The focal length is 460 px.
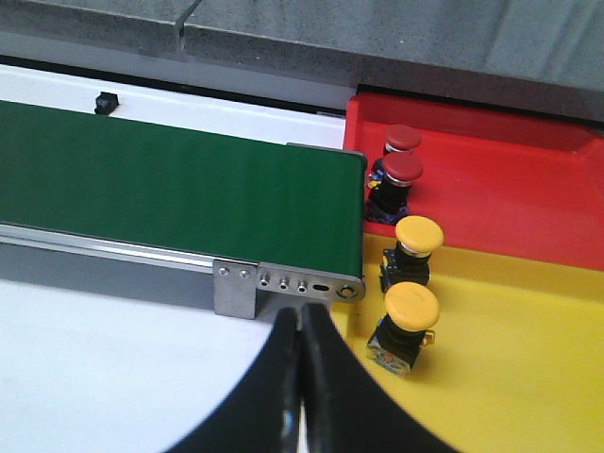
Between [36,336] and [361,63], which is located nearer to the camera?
[36,336]

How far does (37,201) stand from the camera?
0.362 m

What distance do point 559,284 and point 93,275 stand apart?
0.414 meters

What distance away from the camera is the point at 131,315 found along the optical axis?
1.247 feet

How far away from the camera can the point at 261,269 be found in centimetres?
34.0

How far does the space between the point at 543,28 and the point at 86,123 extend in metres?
0.616

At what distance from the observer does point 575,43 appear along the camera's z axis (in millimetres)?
635

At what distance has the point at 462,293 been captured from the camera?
422mm

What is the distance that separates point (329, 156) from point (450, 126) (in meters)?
0.240

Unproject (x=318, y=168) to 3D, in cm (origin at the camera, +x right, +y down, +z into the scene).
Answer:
(1.8, -4.3, 42.5)

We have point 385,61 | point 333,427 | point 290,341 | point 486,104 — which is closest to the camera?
point 333,427

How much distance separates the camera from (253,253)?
34.6 centimetres

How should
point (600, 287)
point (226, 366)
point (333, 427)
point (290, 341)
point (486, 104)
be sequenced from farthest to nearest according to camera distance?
1. point (486, 104)
2. point (600, 287)
3. point (226, 366)
4. point (290, 341)
5. point (333, 427)

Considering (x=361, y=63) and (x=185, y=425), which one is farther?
(x=361, y=63)

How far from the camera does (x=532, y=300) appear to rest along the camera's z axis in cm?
42.4

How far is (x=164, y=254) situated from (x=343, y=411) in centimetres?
29.4

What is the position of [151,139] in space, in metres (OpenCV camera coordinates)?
(-0.136, -0.071, 0.431)

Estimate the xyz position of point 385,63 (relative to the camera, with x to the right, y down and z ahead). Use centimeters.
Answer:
(10.2, -17.9, 55.0)

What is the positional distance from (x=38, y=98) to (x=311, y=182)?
0.395m

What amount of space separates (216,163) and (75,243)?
13.3 centimetres

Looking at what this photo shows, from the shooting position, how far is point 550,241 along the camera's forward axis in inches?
18.96

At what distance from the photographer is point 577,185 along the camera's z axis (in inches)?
21.89

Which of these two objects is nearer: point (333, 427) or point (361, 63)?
point (333, 427)
